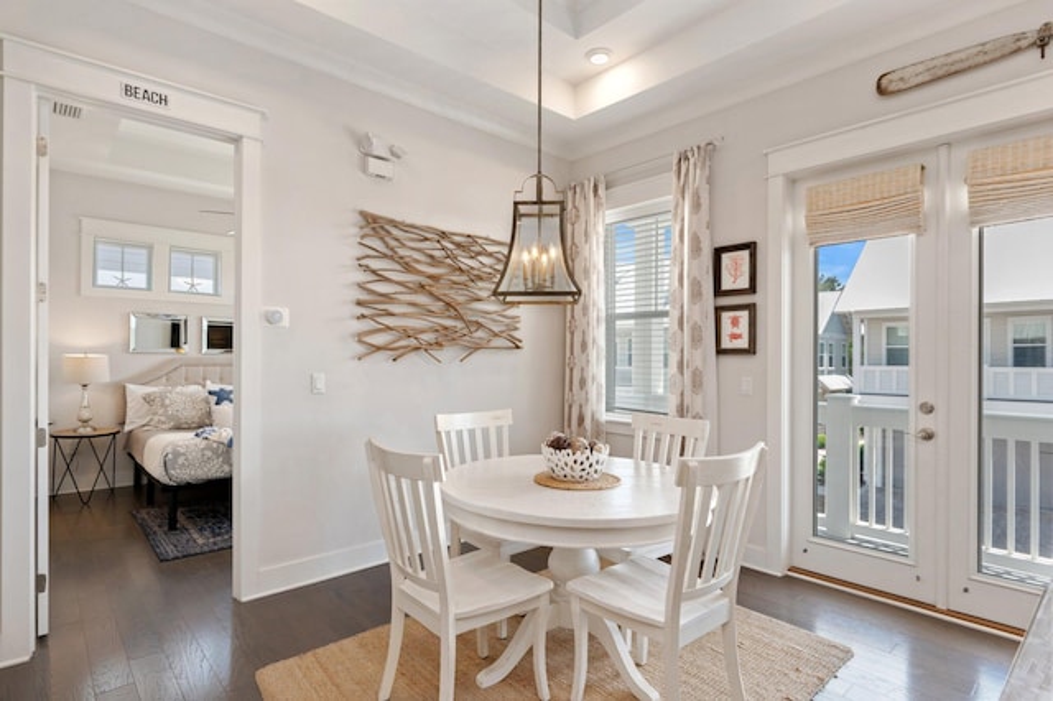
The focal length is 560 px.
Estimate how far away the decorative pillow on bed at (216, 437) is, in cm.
440.6
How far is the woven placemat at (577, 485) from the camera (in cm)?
235.4
